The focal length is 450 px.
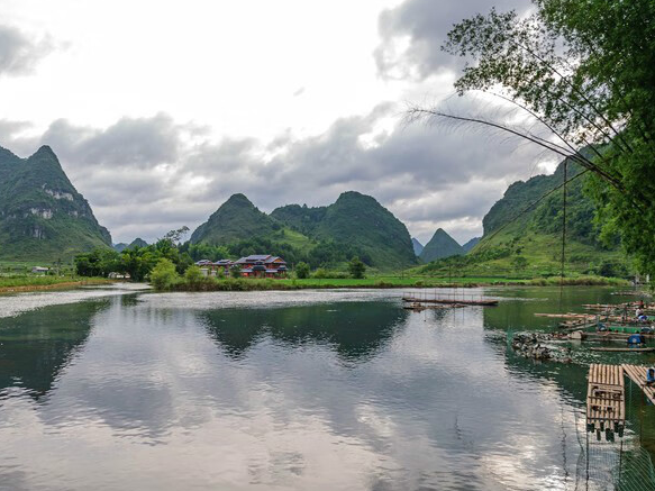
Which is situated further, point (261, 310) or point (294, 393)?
point (261, 310)

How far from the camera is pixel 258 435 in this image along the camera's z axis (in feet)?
70.6

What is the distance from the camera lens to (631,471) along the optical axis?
59.4 feet

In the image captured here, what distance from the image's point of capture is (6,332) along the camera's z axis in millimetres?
48798

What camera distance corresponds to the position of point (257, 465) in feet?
60.3

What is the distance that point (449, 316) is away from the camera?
7506 centimetres

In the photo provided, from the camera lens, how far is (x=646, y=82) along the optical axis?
16.6 metres

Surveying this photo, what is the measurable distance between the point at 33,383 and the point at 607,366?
35.3 meters

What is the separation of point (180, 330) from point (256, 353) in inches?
657

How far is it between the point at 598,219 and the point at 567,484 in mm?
16060

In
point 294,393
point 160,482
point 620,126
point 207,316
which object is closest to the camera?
point 160,482

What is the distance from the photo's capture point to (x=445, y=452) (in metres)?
20.1

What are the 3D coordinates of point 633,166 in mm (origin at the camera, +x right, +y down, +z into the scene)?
(11240, -2899, 17334)

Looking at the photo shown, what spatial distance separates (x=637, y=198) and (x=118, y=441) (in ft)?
80.4

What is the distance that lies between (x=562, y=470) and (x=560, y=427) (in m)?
5.29

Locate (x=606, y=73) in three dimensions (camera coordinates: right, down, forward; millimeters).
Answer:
(10799, -6682, 18226)

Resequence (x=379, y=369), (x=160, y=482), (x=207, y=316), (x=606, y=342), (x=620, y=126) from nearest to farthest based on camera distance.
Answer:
1. (x=160, y=482)
2. (x=620, y=126)
3. (x=379, y=369)
4. (x=606, y=342)
5. (x=207, y=316)

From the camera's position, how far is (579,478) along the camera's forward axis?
17754 millimetres

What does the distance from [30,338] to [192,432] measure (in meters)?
33.7

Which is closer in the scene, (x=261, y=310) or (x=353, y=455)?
(x=353, y=455)

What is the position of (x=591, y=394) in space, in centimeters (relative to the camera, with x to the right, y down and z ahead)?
(1197, 680, 2127)

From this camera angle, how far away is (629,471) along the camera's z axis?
18.1m

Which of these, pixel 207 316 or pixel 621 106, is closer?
pixel 621 106
